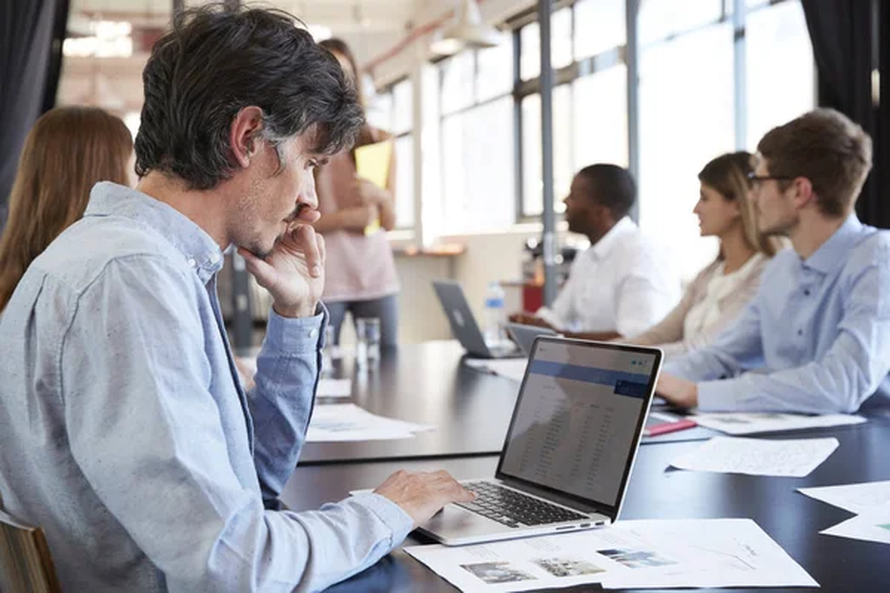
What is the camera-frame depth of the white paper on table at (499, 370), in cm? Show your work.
Opposite edges: (464, 363), (527, 363)
Physical size parallel to the image plane ~ 18.3 cm
Size in pixels = 527 - 464 = 63 px
Focal length ~ 1060 px
Distance = focal length * physical size / size in pixels = 1060 * 18.3 / 63 = 307.9 cm
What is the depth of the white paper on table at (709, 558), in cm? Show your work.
Opposite edges: (601, 582), (818, 584)
Physical size parallel to the image plane ~ 23.6 cm
Size in pixels = sqrt((818 - 601)**2 + (584 - 582)**2) = 217 px
Distance = focal length * physical size / size in pixels = 1060 * 23.6 / 217 = 115.3 cm
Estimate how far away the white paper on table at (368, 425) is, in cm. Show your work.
Opposite edges: (307, 430), (432, 427)
Physical size parallel to the image plane ~ 24.9 cm
Size in pixels = sqrt((432 - 307)**2 + (430 - 427)**2) = 125 px
Distance = focal length * physical size / size in pixels = 1060 * 24.9 / 125 = 211.2 cm
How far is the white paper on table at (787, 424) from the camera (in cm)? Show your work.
Opposite edges: (691, 419), (866, 419)
Physical size parallel to the image plane ~ 34.3 cm
Size in pixels = 866 - 691 = 175 px
Distance = focal length * physical size / size in pixels = 1060 * 34.3 / 175 = 207.8 cm
